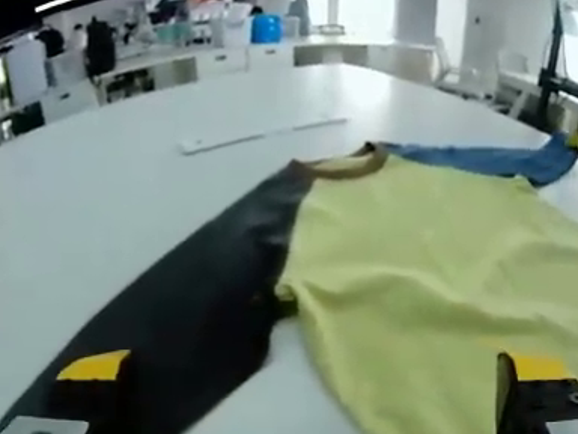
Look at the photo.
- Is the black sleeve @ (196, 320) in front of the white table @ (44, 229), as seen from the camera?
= Yes
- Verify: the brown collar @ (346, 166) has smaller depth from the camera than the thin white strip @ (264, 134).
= Yes
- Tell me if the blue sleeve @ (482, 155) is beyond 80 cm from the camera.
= No
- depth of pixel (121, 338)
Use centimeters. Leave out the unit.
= 19.0
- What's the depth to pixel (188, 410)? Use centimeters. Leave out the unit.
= 15.3
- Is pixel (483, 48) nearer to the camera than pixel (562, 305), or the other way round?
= pixel (562, 305)
